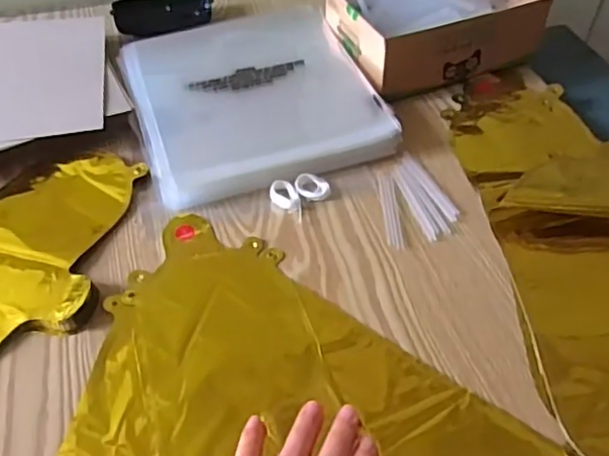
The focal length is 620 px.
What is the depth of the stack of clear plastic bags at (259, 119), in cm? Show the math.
Opposite edges: (151, 174), (392, 110)
True size ≈ 23.6 cm
Apparent size = √((392 - 151)² + (174 - 110)²) = 249 px
Depth = focal length · true size / apparent size = 620 · 23.6 / 249 = 58.8 cm
